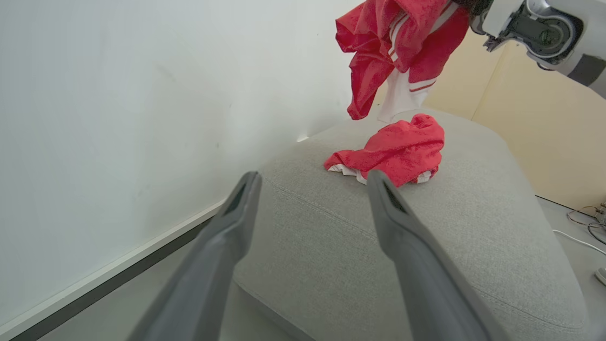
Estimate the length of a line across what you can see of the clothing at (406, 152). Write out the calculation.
Real span ≈ 17.8 cm
Edge pixels: (346, 175), (443, 139)
Apparent span = √((443 - 346)² + (175 - 139)²) = 103 px
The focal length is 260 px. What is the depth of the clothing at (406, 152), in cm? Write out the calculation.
Distance from the camera = focal length · real span / apparent span = 260 · 17.8 / 103 = 44.9 cm
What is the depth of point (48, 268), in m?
0.406
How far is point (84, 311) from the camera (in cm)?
47.8
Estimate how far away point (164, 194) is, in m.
0.567
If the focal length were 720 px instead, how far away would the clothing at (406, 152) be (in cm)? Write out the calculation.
Distance from the camera = focal length · real span / apparent span = 720 · 17.8 / 103 = 124.4 cm
